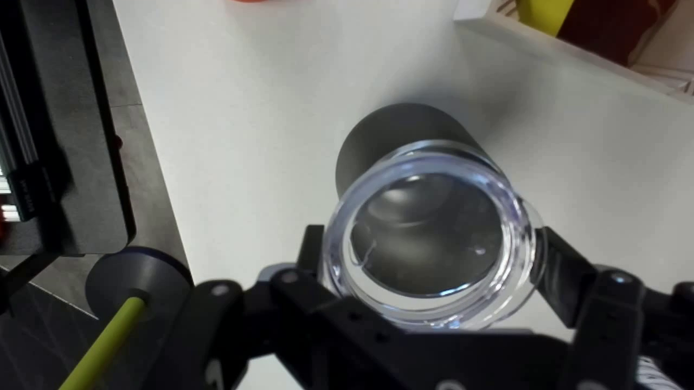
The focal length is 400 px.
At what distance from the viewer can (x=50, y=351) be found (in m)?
1.380

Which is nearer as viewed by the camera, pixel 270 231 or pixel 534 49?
pixel 534 49

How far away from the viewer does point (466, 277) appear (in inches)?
6.46

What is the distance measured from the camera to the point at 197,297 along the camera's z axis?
4.18 inches

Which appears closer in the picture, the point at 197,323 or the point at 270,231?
the point at 197,323

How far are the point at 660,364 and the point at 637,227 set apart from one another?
252 mm

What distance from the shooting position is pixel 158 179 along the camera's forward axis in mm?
1132

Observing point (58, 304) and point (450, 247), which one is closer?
point (450, 247)

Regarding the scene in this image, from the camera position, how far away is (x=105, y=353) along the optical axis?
3.555 feet

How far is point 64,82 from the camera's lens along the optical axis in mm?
297

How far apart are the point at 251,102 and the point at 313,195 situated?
79 millimetres

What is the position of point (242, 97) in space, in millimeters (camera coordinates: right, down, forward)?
(-71, -67, 267)

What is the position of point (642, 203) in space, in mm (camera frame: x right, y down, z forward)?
(230, 6, 312)

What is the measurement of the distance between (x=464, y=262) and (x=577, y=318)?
0.152 feet

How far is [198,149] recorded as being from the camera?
0.917 feet

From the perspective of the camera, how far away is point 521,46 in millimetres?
257

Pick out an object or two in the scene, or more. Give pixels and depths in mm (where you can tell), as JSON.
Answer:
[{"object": "thermos", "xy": [401, 127]}, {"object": "lid", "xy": [513, 232], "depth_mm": 155}]

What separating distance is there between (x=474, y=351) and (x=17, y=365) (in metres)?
1.850
